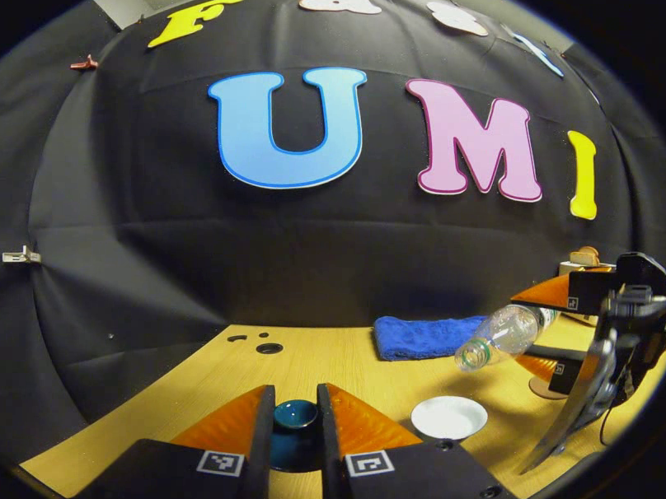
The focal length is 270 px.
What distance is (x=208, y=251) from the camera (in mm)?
551

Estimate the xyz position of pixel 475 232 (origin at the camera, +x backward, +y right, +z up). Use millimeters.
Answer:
(-546, 327, 48)

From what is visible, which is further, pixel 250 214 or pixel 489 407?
pixel 250 214

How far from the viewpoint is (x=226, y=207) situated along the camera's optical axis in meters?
0.52

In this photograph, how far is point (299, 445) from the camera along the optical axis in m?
0.09

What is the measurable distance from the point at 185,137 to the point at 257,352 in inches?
21.84

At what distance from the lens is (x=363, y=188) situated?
52.5cm

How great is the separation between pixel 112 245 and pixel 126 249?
4.1 centimetres

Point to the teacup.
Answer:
(448, 417)

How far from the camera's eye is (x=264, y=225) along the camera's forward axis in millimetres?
538

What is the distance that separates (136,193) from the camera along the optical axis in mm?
489

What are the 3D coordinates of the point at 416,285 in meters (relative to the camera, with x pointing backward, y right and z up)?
(-0.586, 0.193, -0.089)

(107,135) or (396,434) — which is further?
(107,135)

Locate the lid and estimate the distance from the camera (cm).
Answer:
(296, 416), 10.9 cm

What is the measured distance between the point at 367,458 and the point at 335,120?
566 mm

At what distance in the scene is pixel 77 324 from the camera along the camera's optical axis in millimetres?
402

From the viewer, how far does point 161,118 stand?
44.8 cm

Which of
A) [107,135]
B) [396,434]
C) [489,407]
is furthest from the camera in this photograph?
[107,135]

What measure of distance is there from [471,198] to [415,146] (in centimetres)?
17.5
